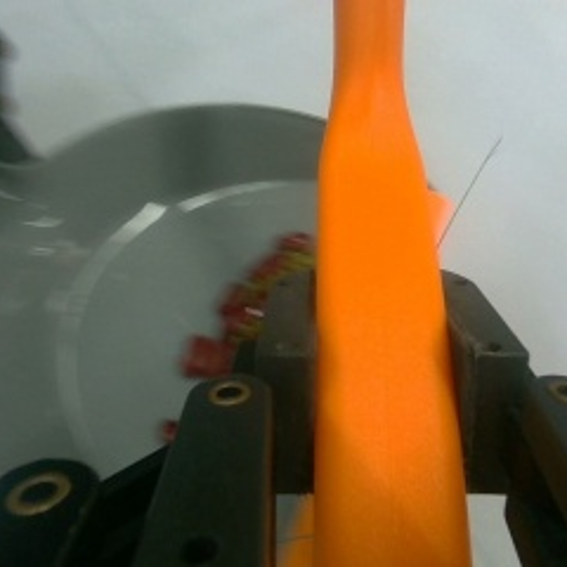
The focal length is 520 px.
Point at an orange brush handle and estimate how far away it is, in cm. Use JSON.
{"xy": [388, 478], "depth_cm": 7.3}
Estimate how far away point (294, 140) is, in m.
0.234
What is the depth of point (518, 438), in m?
0.076
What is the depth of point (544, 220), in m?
0.223
